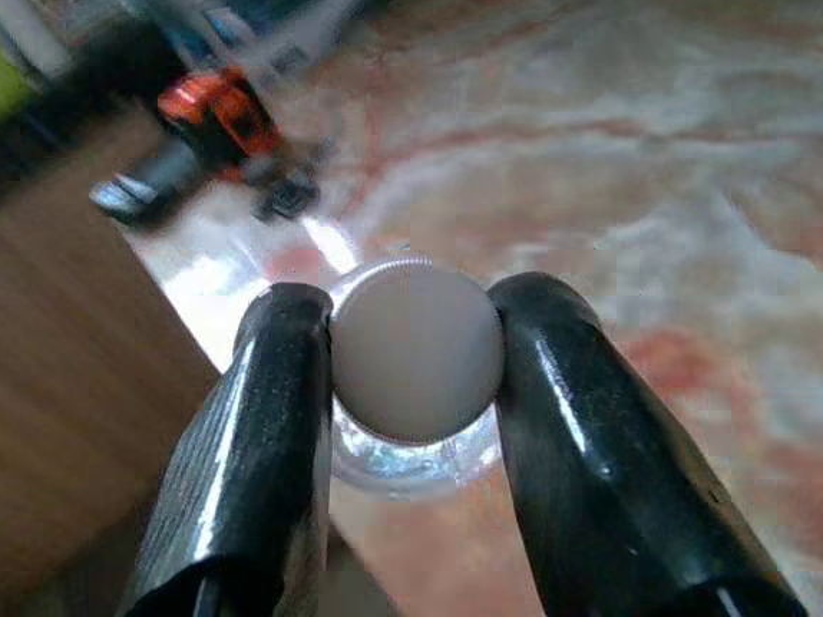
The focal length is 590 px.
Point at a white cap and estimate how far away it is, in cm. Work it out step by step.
Location: (416, 329)
Edges: (417, 257), (417, 442)
Span in pixels = 442 - 257 = 185 px
True span ~ 2.8 cm
Depth = focal length * true span / span in pixels = 590 * 2.8 / 185 = 8.9 cm
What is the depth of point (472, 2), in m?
0.660
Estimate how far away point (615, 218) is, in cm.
34.0
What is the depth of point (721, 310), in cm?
27.3
